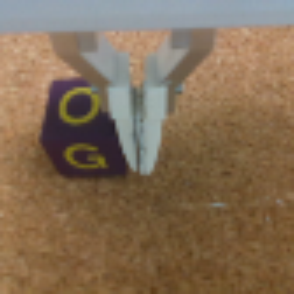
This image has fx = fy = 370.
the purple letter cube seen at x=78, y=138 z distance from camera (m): 0.152
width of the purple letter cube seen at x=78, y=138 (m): 0.030
